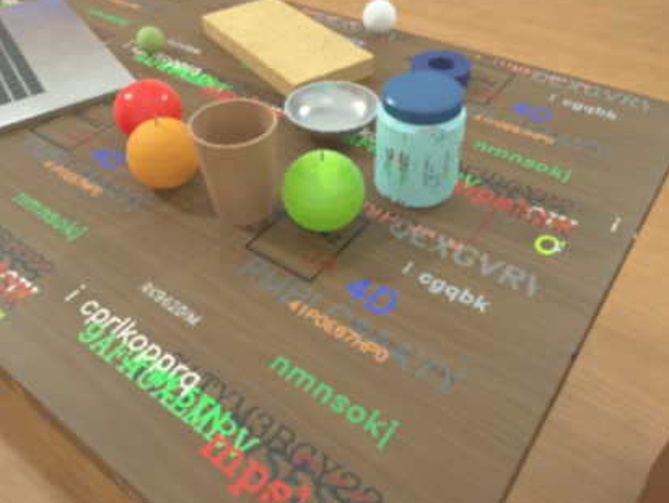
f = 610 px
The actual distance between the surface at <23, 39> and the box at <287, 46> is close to 14.4 inches.
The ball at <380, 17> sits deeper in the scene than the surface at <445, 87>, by 10.7 inches.
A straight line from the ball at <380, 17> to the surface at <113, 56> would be 13.6 inches long.
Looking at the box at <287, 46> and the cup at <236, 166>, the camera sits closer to the cup.
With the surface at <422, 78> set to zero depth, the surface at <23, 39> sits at 10.7 inches.
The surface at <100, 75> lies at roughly 27.7 inches from the camera.
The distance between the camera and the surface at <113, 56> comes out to 29.1 inches.
